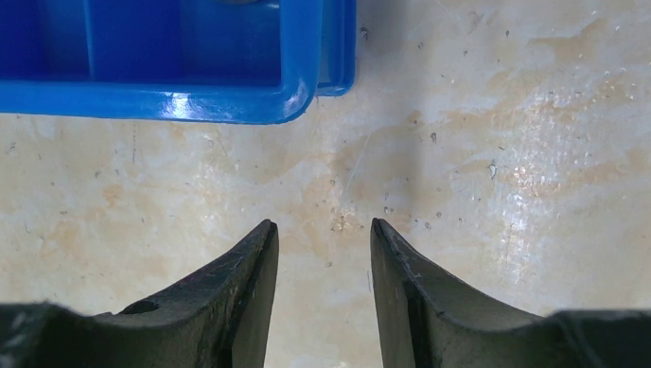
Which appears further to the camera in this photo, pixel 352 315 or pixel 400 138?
pixel 352 315

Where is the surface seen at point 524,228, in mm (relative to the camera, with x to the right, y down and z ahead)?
(91, 20, 185)

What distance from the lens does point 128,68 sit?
0.163 m

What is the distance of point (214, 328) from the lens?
0.067 metres

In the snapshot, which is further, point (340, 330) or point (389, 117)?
point (340, 330)

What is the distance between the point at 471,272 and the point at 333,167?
0.276ft

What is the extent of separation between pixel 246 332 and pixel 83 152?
0.197 metres

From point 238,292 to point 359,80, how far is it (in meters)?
0.127

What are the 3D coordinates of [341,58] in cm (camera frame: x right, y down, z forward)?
(0.7, -5.3, 16.9)

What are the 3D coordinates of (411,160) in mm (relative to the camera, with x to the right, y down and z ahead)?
(40, -11, 191)

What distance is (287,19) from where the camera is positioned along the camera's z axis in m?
0.104

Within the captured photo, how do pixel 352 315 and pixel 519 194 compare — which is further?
pixel 352 315

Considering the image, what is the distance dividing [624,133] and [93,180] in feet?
0.891

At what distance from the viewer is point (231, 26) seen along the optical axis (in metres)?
0.193

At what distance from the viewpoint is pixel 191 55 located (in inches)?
7.88

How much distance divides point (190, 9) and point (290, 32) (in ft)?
0.376

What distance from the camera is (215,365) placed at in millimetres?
68

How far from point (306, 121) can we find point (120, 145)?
0.359 feet

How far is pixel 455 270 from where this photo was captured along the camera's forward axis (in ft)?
0.652

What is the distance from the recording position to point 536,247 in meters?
0.186

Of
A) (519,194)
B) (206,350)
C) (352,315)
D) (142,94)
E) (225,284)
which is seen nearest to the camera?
(206,350)

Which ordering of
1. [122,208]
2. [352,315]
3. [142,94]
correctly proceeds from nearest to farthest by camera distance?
1. [142,94]
2. [352,315]
3. [122,208]

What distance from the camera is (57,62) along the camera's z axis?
0.727 ft
